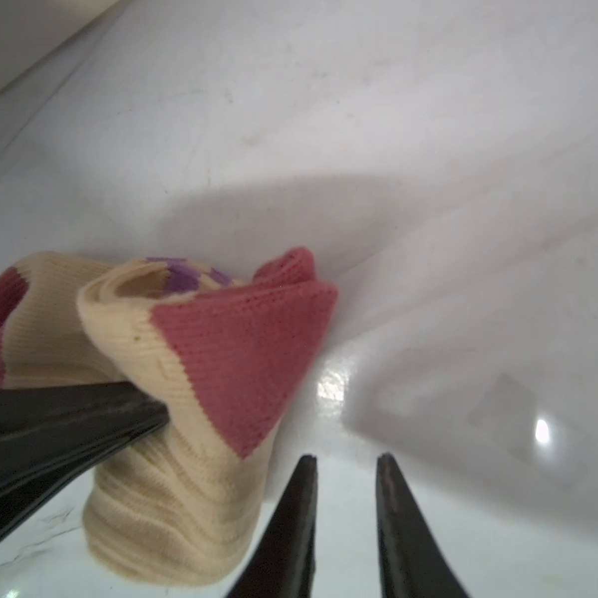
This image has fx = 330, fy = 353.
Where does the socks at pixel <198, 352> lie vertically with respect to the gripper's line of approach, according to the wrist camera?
Up by 4.2 cm
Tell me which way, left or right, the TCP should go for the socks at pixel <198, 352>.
Left
